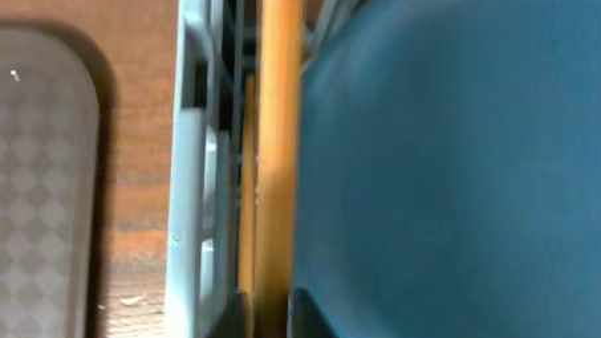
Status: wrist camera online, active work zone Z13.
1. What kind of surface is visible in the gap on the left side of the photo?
A brown wood-grain surface
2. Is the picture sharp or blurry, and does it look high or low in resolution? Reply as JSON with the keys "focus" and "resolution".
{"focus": "blurry", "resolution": "low"}
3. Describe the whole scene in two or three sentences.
A close-up view shows a large, smooth blue item filling the right side and a grey item with a checkered pattern and rounded corner on the left. Between them are pale, narrow bars and a long orange-brown strip running up the picture. Dark tips, probably the gripper's, show at the bottom edge.
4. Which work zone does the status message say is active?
The active work zone is Z13.
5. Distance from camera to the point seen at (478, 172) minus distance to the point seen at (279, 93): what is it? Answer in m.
0.043 metres
